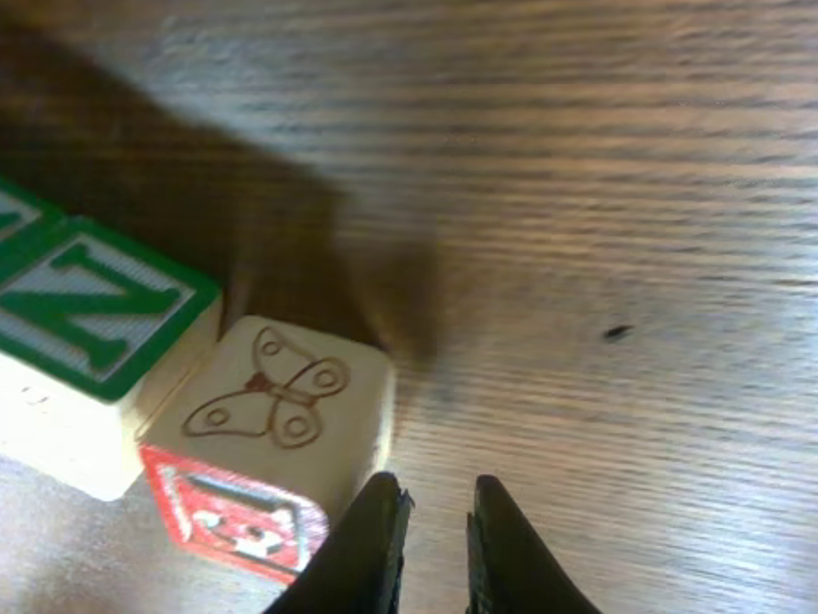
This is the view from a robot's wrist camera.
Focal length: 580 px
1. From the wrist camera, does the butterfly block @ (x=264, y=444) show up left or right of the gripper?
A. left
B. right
A. left
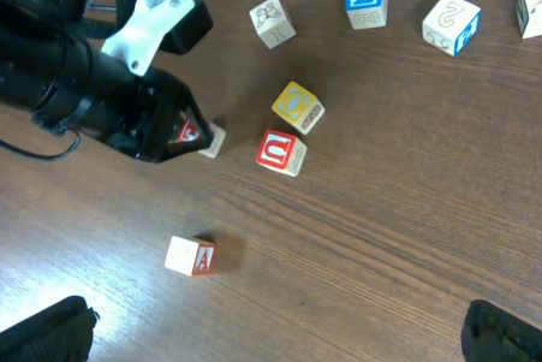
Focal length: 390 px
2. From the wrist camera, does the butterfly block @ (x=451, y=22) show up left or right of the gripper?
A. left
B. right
B. right
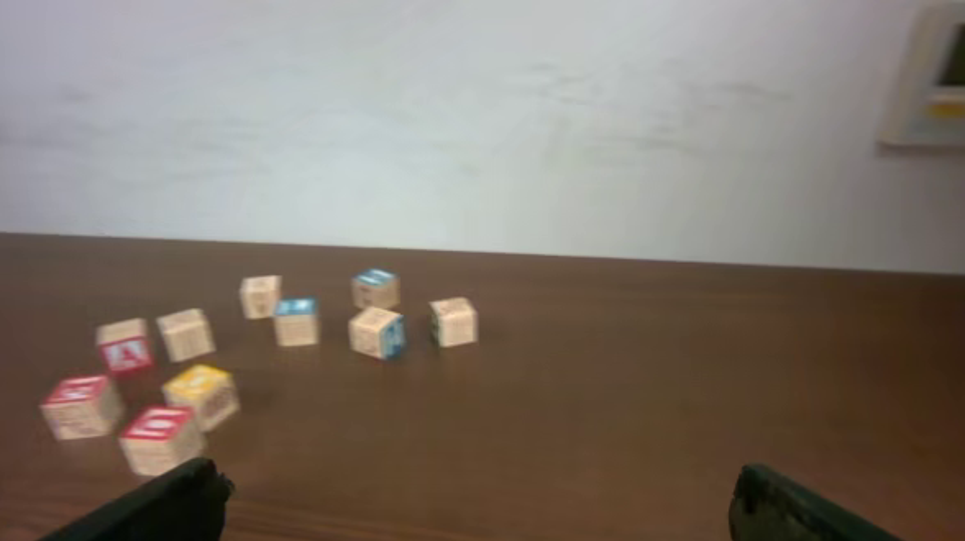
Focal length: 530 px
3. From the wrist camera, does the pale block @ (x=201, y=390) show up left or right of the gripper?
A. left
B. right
A. left
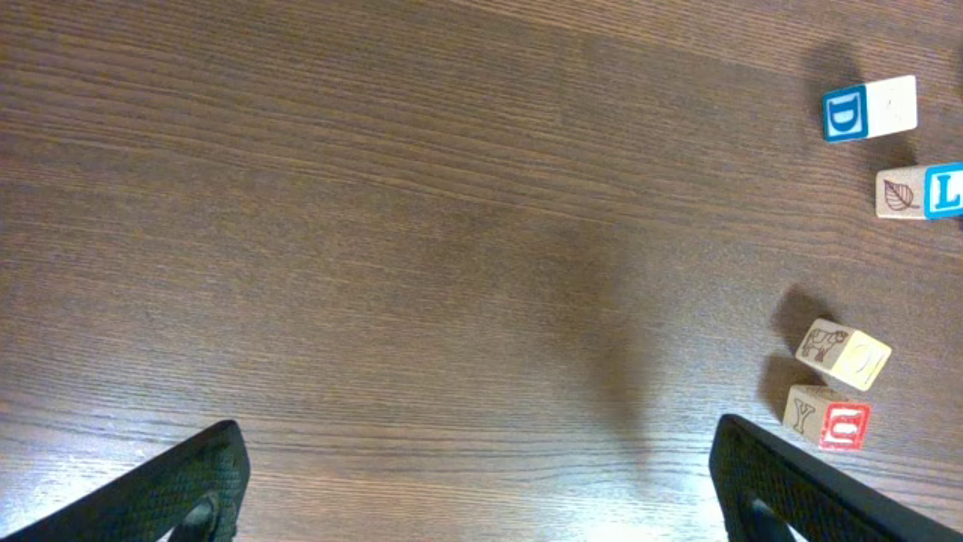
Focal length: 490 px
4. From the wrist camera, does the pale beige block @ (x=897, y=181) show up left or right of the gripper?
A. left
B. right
B. right
